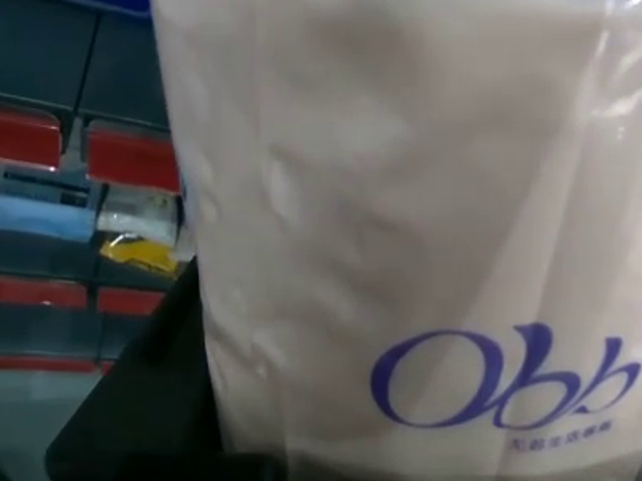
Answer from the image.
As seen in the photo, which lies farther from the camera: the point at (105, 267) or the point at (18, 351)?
The point at (18, 351), I'd say.
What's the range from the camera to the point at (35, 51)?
Roughly 351 mm from the viewpoint.
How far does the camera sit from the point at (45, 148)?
I'd say 349 mm.
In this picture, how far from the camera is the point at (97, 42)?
Close to 366 mm.
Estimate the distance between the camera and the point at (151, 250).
That's 740 mm.
